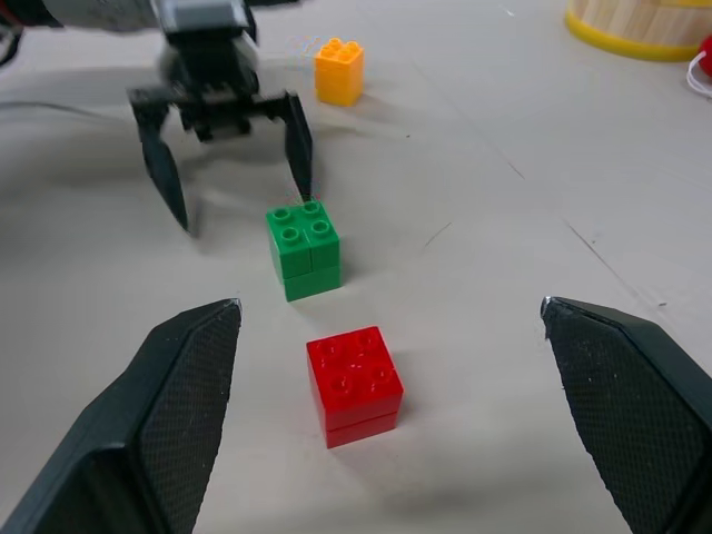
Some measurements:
Query: In the picture, does the path from the yellow-orange cube at 339,60 to the red cube at 357,388 go down or up?
Result: down
Query: Which way does the yellow-orange cube at 339,60 need to move relative to the camera to reach the red cube at 357,388, farther or closer?
Result: closer
Query: For grasp planning: is the width of the yellow-orange cube at 339,60 less than 0.7 inches? Answer yes or no.
Result: No.
Query: Is the width of the red cube at 357,388 smaller than 2.4 inches? Answer yes or no.
Result: Yes.
